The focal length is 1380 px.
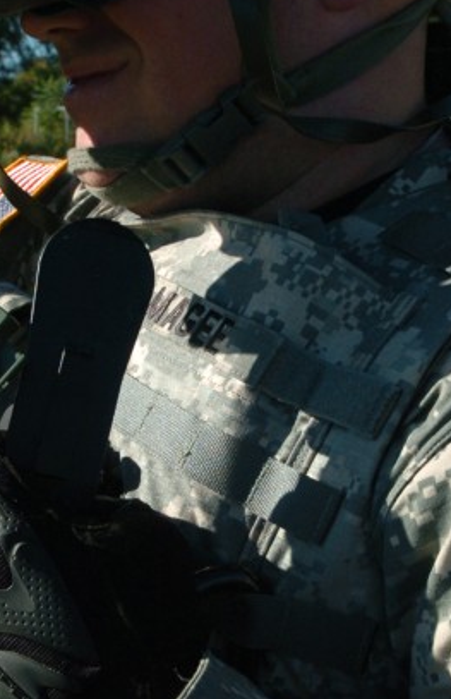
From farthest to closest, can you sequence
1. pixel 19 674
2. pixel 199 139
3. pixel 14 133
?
pixel 14 133
pixel 199 139
pixel 19 674

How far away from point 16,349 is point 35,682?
39cm

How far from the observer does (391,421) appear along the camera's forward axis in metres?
1.41

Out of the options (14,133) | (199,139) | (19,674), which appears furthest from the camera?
(14,133)

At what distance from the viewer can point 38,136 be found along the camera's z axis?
748 inches

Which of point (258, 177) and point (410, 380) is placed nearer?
point (410, 380)

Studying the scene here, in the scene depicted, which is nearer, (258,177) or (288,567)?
(288,567)

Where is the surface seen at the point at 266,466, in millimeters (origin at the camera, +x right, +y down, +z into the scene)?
(44, 125, 1462)

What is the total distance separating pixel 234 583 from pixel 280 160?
1.85 feet

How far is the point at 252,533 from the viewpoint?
1.45 meters

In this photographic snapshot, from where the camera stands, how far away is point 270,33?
5.10 feet

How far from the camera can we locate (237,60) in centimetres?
159

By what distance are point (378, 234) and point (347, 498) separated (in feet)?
1.09

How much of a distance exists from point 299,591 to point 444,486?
0.20 meters

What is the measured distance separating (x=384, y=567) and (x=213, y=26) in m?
0.64

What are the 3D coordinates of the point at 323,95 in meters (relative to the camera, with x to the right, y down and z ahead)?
(0.11, -0.29, 1.62)

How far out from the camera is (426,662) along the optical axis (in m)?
1.32

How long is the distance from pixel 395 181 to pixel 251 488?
42 centimetres

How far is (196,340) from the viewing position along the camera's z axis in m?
1.59

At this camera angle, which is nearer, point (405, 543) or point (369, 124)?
point (405, 543)

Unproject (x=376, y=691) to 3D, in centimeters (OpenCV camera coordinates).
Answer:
(16, 36, 142)

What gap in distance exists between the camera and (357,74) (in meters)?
1.63

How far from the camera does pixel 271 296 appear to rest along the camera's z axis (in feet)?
5.09
